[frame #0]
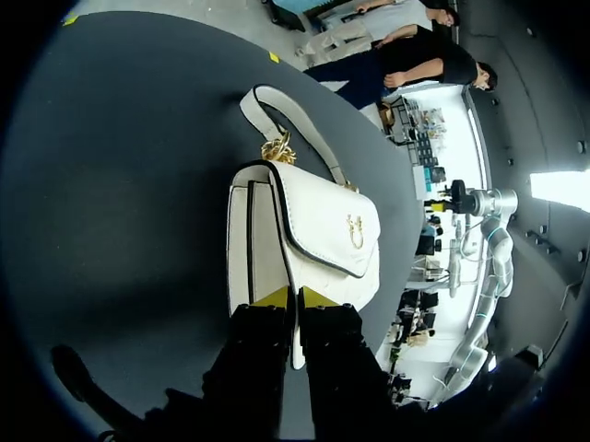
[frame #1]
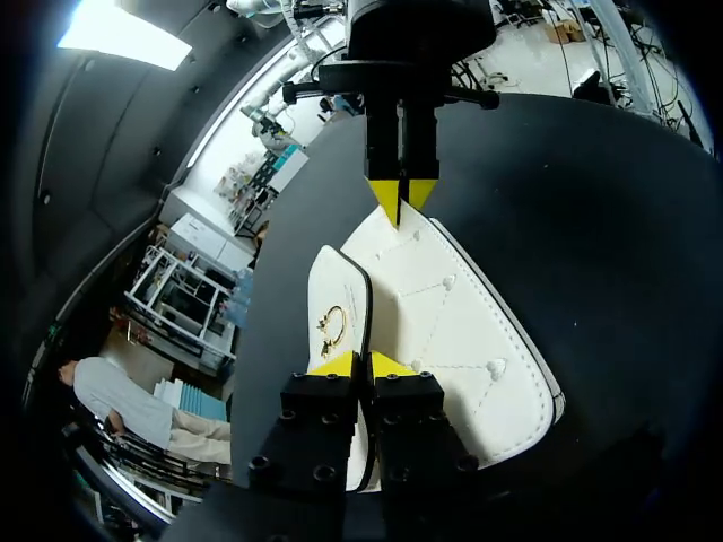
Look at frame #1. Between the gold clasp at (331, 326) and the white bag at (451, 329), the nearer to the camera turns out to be the white bag.
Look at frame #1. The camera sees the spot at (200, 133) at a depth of 3749 millimetres.
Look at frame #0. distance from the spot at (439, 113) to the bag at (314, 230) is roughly 5607 millimetres
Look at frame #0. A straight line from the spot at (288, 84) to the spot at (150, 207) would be 230 millimetres long.
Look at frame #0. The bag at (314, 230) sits 122 millimetres from the camera.
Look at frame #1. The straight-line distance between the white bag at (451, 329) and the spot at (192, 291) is 4882 millimetres.
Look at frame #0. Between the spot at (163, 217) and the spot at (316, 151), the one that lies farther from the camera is the spot at (316, 151).
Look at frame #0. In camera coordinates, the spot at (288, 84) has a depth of 221 millimetres.
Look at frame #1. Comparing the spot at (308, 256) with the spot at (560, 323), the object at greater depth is the spot at (308, 256).
